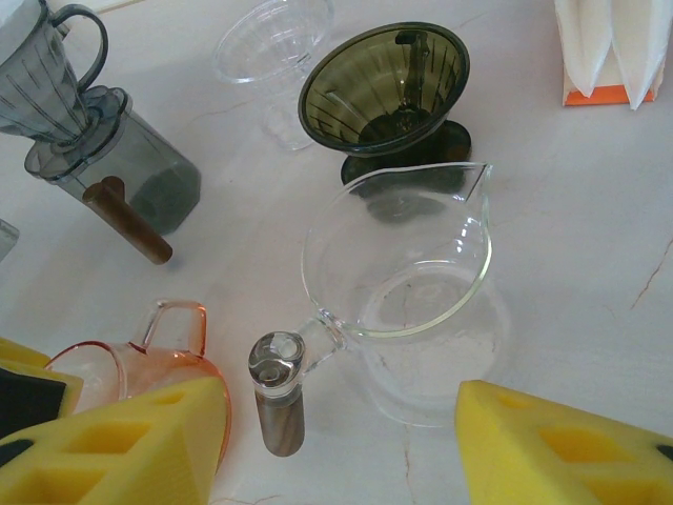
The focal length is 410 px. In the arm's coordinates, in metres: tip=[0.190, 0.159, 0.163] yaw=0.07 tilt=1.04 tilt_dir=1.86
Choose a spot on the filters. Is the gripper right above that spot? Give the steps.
Filters: pixel (610, 36)
Spot straight below the gripper: (437, 455)
Gap right in the image ~ 0.138 m
Gap up in the image ~ 0.225 m
Image right, in the arm's axes = (cos(yaw), sin(yaw)) = (cos(0.07), sin(0.07)) = (0.998, 0.070)
Image up, in the arm's axes = (-sin(yaw), cos(yaw)) = (-0.070, 0.998)
Move = gap right * image right + gap up * image up = 0.138 * (0.998, 0.070) + 0.225 * (-0.070, 0.998) = (0.122, 0.234) m
New position = tip + move = (0.190, 0.159) + (0.122, 0.234) = (0.312, 0.393) m
Distance to move = sqrt(0.122**2 + 0.234**2) = 0.264 m
Lined up (within 0.02 m)? 0.264 >= 0.02, so no
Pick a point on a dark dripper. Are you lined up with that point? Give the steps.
Dark dripper: pixel (384, 88)
Spot straight below the gripper: (437, 455)
Gap right in the image ~ -0.003 m
Gap up in the image ~ 0.228 m
Image right, in the arm's axes = (cos(yaw), sin(yaw)) = (cos(0.07), sin(0.07)) = (0.998, 0.070)
Image up, in the arm's axes = (-sin(yaw), cos(yaw)) = (-0.070, 0.998)
Move = gap right * image right + gap up * image up = -0.003 * (0.998, 0.070) + 0.228 * (-0.070, 0.998) = (-0.019, 0.227) m
New position = tip + move = (0.190, 0.159) + (-0.019, 0.227) = (0.171, 0.386) m
Distance to move = sqrt((-0.019)**2 + 0.227**2) = 0.228 m
Lined up (within 0.02 m)? 0.228 >= 0.02, so no
